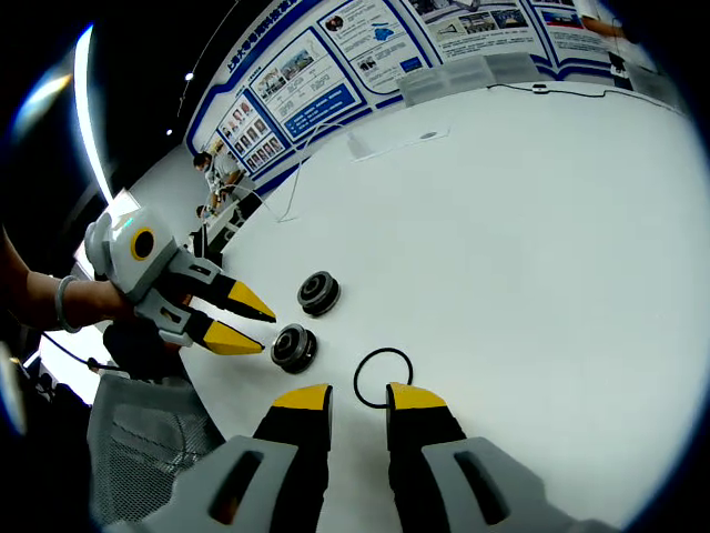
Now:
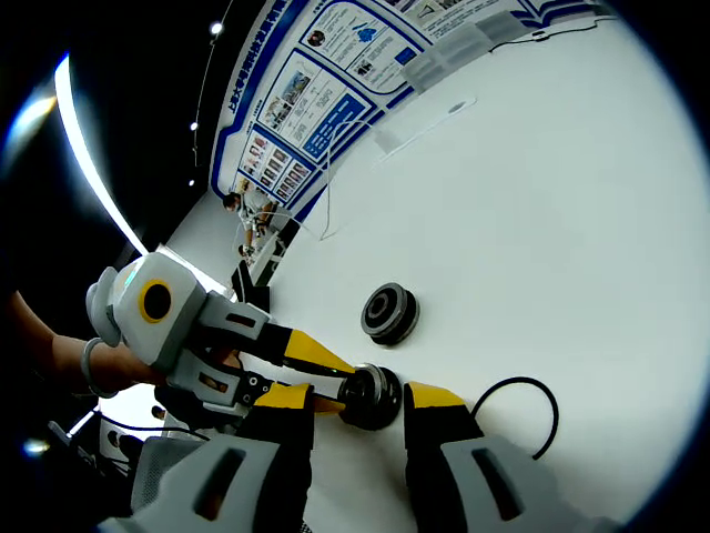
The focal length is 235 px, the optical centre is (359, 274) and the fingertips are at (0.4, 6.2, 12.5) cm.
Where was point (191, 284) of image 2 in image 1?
[169, 237]
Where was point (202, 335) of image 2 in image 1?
[168, 279]
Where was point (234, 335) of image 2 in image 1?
[193, 280]
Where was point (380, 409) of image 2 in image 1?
[299, 359]
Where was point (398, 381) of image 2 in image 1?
[316, 342]
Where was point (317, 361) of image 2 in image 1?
[250, 304]
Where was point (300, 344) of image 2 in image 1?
[240, 291]
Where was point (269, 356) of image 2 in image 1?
[215, 301]
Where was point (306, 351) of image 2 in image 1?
[244, 296]
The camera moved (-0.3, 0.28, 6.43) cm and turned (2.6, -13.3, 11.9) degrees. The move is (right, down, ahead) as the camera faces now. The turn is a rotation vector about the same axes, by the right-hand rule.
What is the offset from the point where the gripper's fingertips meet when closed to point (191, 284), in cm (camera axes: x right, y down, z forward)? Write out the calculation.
In image 1: (169, 237)
Lens distortion: too large to triangulate
Estimated depth ≈ 13.2 cm
Right of the camera ≈ -11.6 cm
Down from the camera ≈ 0.7 cm
Offset = (right, down, depth) − fingertips = (-11.6, 0.7, 13.2) − (0.4, 6.2, 12.5) = (-12.0, -5.5, 0.7) cm
Between the fingers? no
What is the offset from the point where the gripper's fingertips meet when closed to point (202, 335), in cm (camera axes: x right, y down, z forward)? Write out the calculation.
In image 1: (168, 279)
Lens distortion: too large to triangulate
Estimated depth ≈ 14.5 cm
Right of the camera ≈ -11.9 cm
Down from the camera ≈ 4.6 cm
Offset = (right, down, depth) − fingertips = (-11.9, 4.6, 14.5) − (0.4, 6.2, 12.5) = (-12.3, -1.6, 2.0) cm
Between the fingers? no
